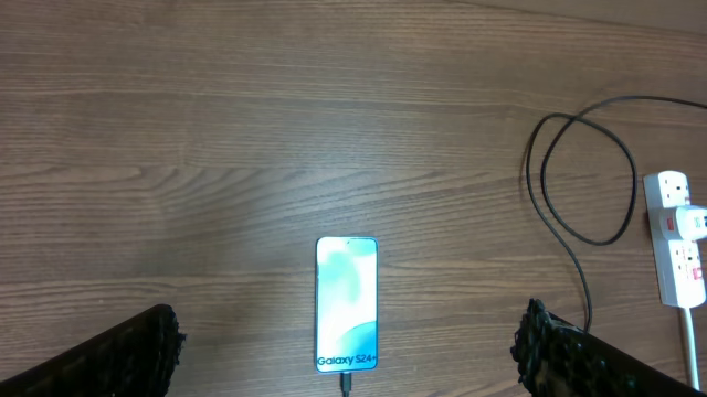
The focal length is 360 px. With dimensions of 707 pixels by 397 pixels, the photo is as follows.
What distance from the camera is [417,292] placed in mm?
462

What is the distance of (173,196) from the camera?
40.7 centimetres

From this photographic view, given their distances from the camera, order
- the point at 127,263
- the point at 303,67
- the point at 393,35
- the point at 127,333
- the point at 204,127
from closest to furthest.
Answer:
the point at 127,333, the point at 127,263, the point at 204,127, the point at 303,67, the point at 393,35

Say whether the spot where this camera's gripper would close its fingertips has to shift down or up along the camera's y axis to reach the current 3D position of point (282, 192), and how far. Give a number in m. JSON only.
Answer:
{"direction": "up", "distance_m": 0.042}

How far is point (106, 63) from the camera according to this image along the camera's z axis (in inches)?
16.03

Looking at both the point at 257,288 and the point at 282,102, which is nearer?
the point at 257,288

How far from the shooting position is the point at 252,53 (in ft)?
1.470

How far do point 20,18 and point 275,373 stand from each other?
0.486 metres

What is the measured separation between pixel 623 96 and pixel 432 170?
14.71 inches

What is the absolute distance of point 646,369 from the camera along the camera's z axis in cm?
6.4

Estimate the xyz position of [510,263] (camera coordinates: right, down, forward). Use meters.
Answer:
(0.218, 0.089, 0.500)

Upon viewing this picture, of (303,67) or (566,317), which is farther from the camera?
(566,317)

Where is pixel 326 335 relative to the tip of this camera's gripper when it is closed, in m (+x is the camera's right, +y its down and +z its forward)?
(-0.032, 0.128, 0.328)

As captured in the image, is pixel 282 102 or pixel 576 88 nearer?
pixel 282 102

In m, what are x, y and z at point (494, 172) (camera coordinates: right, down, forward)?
(0.198, -0.038, 0.510)

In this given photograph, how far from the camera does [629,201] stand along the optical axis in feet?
1.841

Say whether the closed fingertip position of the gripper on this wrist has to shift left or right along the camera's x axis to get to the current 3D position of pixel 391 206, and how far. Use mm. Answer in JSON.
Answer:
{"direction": "right", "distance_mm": 49}

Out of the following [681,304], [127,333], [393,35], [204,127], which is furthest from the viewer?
[681,304]

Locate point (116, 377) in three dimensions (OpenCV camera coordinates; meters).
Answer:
(-0.049, 0.037, 0.073)

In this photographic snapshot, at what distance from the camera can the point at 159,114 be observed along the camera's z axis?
0.414 m

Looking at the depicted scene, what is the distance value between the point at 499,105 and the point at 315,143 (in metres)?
0.280

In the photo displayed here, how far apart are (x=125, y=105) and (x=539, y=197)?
55.5 centimetres

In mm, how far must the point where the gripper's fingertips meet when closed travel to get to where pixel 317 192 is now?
357

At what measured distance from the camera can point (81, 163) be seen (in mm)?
389

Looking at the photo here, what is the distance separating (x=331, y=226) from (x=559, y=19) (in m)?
0.498

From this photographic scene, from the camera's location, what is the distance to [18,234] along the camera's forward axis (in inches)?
14.51

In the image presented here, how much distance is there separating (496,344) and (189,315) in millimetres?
390
